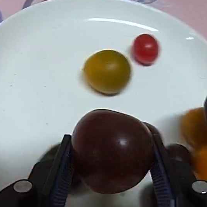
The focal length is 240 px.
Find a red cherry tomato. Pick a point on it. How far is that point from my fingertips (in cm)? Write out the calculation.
Where the fingertips would meet: at (110, 145), depth ≈ 13.1 cm
Red cherry tomato: at (145, 49), depth ≈ 23.5 cm
Ahead = object depth - fingertip depth = 23.5 - 13.1 = 10.4 cm
Right of the fingertips ≈ 3.5 cm
Down from the fingertips ≈ -6.8 cm
Straight-line distance = √(ahead² + right² + down²) = √(10.4² + 3.5² + (-6.8)²) = 12.9 cm
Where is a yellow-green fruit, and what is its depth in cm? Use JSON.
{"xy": [107, 70], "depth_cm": 19.5}
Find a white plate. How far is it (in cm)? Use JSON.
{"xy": [21, 76], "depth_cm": 20.7}
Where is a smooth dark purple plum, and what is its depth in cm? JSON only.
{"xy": [112, 150], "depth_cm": 9.4}
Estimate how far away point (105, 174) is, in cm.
9.4
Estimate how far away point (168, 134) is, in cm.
20.4
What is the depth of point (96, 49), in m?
0.246
